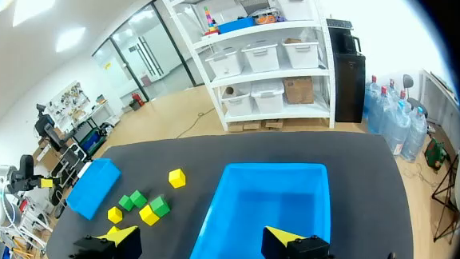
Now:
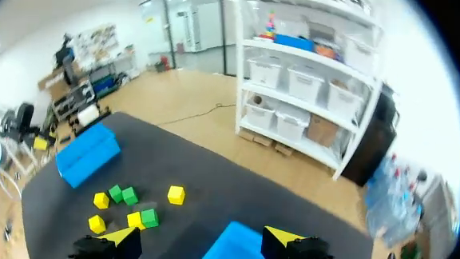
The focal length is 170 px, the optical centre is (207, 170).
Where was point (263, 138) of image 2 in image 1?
[251, 123]
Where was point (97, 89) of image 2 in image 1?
[86, 147]
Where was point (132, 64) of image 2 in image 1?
[108, 112]
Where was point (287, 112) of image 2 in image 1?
[261, 88]
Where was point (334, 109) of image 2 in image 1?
[298, 65]
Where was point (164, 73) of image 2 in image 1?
[141, 109]
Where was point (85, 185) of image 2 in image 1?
[98, 212]
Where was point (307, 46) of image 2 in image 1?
[249, 23]
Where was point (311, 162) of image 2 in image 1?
[305, 124]
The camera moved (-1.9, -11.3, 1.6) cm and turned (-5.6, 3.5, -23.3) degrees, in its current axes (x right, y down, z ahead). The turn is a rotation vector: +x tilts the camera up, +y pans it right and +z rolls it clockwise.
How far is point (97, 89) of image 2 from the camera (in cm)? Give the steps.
Same point in image 1: (86, 147)
Lens distortion: too large to triangulate
Depth ≈ 281.4 cm
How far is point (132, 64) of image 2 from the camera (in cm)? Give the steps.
Same point in image 1: (108, 112)
Lens distortion: too large to triangulate
Depth ≈ 340.1 cm
